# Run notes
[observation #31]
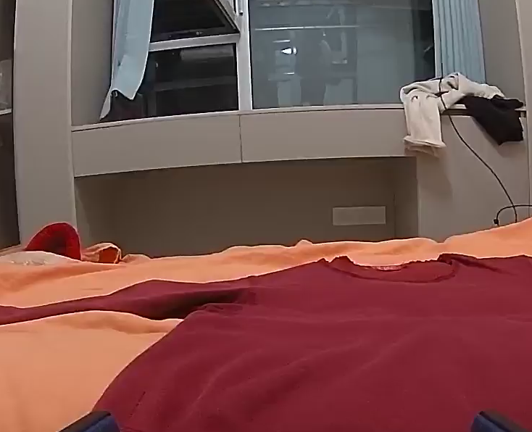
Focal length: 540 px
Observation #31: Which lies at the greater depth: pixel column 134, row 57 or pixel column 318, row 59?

pixel column 318, row 59

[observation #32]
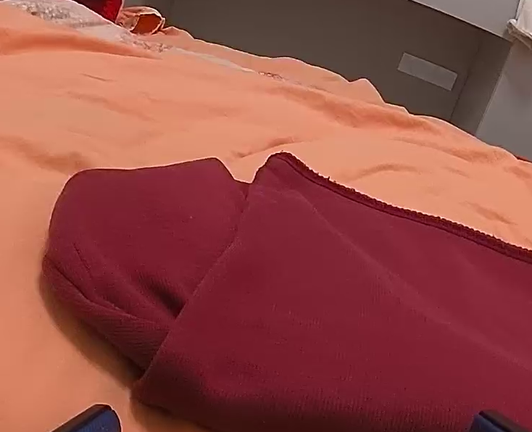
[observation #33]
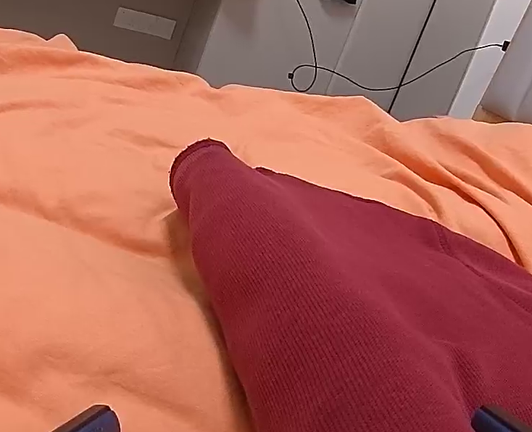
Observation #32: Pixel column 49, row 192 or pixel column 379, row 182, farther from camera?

pixel column 379, row 182

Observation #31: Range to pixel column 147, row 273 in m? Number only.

0.75

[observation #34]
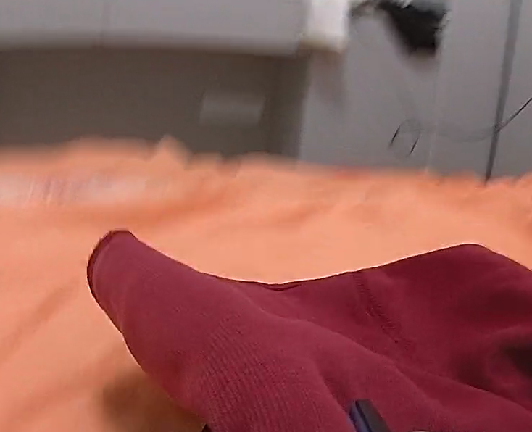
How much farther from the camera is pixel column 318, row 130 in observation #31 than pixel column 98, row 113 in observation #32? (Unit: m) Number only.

1.65

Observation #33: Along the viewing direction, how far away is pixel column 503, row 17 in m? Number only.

1.93

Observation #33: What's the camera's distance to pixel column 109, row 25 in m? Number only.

2.13

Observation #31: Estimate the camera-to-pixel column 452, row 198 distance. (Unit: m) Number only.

2.05

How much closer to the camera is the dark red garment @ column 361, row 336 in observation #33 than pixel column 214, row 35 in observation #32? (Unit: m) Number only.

2.26

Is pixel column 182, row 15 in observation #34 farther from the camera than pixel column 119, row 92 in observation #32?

yes

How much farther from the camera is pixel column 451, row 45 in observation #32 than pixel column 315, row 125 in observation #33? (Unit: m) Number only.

1.65

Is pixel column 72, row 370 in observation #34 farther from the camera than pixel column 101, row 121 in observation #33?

no

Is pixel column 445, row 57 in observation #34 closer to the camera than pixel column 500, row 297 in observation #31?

no

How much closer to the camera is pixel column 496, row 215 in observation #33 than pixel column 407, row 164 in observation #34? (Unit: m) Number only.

1.44

